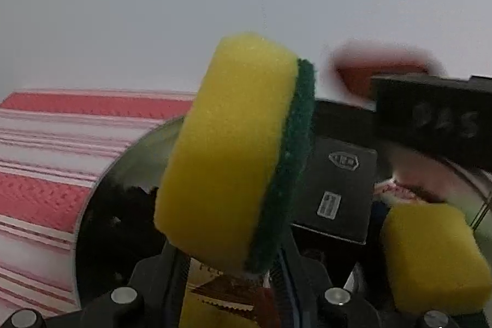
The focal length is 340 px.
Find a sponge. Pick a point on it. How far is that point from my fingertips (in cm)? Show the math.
Where the fingertips would meet: at (223, 233), depth ≈ 13.1 cm
Sponge: at (237, 162), depth ≈ 7.5 cm
Ahead = object depth - fingertip depth = 7.5 - 13.1 = -5.6 cm
Right of the fingertips ≈ 0.3 cm
Down from the fingertips ≈ -3.1 cm
Straight-line distance = √(ahead² + right² + down²) = √((-5.6)² + 0.3² + (-3.1)²) = 6.4 cm
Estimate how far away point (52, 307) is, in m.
0.166
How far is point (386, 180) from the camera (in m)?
0.225
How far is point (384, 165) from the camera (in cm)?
22.6
